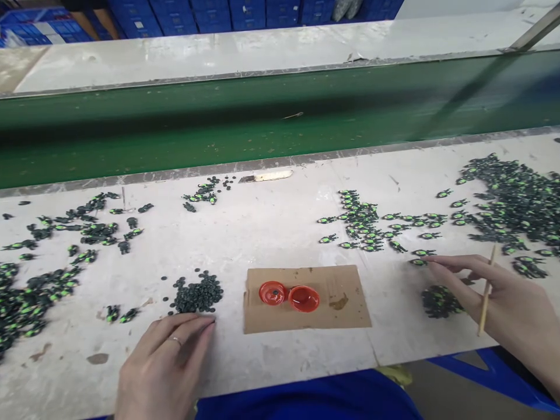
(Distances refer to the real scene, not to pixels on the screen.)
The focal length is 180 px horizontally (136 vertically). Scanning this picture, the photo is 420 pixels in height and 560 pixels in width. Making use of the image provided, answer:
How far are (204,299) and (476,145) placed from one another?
2.129ft

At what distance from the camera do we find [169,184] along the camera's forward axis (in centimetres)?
32.5

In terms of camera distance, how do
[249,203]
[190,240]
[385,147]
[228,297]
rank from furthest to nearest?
1. [385,147]
2. [249,203]
3. [190,240]
4. [228,297]

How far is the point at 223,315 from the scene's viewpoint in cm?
24.3

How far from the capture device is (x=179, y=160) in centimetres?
36.0

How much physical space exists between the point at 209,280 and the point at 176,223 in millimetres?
135

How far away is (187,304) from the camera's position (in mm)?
238

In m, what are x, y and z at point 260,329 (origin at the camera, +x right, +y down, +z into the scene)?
(-0.026, 0.208, 0.236)

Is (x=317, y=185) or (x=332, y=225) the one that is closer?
(x=332, y=225)

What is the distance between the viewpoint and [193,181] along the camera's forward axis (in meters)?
0.332

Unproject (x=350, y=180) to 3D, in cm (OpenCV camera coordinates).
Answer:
(13.3, -7.6, 36.3)

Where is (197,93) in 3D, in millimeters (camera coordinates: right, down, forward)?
(-221, -412, 462)

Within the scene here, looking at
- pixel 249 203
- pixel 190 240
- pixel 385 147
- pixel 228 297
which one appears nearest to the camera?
pixel 228 297

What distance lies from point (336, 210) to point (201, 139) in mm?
353

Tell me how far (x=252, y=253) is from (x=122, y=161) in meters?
0.366

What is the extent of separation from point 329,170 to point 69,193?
0.501m

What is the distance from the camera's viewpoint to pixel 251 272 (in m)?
0.268

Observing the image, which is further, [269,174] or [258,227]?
[269,174]

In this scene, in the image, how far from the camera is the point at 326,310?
9.97 inches

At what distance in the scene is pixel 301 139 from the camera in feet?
1.363

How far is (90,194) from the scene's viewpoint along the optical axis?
0.303m

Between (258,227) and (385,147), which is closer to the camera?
(258,227)

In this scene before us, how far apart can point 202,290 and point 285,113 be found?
0.527 metres
